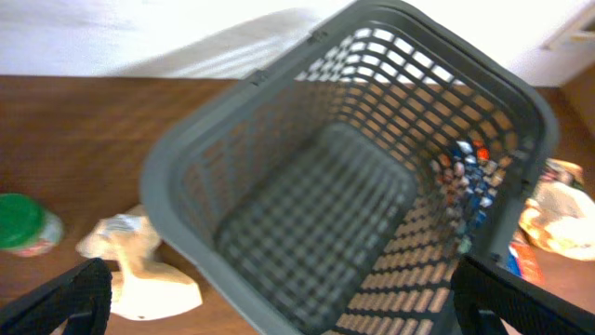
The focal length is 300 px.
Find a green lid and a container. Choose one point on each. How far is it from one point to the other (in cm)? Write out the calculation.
Green lid: at (21, 210), depth ≈ 38.1 cm
Container: at (302, 198), depth ≈ 53.0 cm
Offset in the image plane ≈ 36.0 cm
Depth offset = 53.0 − 38.1 = 14.9 cm
Total distance = √(offset in the image plane² + depth offset²) = √(36.0² + 14.9²) = 39.0 cm
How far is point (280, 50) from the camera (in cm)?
61.4
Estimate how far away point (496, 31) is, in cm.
64.6
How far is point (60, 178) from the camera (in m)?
0.490
